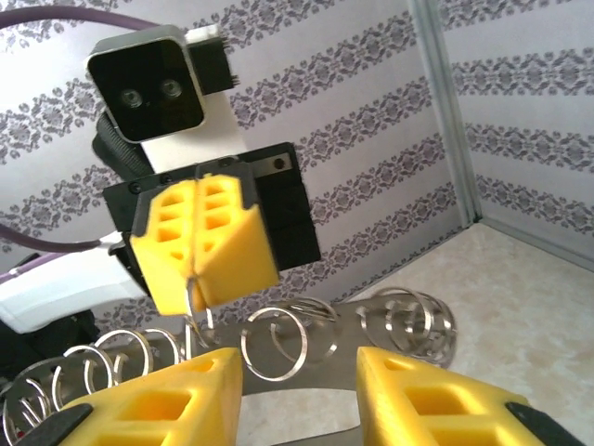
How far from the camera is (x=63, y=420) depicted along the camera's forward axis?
6.0 centimetres

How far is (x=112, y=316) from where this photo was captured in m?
0.773

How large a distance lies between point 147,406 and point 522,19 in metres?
0.742

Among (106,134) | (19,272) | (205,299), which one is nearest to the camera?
(205,299)

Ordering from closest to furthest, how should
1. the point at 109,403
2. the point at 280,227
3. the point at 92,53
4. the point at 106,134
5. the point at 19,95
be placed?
1. the point at 109,403
2. the point at 92,53
3. the point at 280,227
4. the point at 106,134
5. the point at 19,95

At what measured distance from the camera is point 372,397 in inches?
2.98

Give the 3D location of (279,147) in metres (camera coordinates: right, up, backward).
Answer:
(-0.010, 0.044, -0.200)

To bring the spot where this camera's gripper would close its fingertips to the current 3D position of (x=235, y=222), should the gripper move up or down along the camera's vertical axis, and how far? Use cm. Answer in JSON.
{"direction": "up", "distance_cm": 3.7}

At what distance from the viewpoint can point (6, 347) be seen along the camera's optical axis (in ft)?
1.231

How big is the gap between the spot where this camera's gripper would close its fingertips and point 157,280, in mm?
68

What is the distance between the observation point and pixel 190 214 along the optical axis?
0.146 metres

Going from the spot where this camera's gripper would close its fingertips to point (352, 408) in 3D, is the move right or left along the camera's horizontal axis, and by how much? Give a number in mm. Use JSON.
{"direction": "right", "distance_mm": 93}

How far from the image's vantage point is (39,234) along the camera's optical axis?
67.8 cm

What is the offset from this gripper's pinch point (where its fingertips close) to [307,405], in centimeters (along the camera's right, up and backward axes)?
(1.8, -28.7, -56.4)

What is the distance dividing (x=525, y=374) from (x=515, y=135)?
17.46 inches

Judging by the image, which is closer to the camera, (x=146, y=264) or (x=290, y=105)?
(x=146, y=264)

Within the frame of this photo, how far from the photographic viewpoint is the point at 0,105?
0.595 m

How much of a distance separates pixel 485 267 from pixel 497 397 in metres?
0.785

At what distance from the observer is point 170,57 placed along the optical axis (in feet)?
0.513

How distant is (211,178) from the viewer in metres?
0.164

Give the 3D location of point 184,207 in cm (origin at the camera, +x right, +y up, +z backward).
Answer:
(-4.7, 0.8, -15.1)

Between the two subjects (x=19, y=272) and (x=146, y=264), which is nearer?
(x=146, y=264)

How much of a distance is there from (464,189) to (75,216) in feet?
2.863

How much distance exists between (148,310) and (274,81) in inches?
21.65

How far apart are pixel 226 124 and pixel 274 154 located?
0.030 meters

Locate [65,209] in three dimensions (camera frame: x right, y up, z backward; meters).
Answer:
(-0.433, 0.032, -0.677)

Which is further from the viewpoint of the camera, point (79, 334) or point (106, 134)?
point (79, 334)
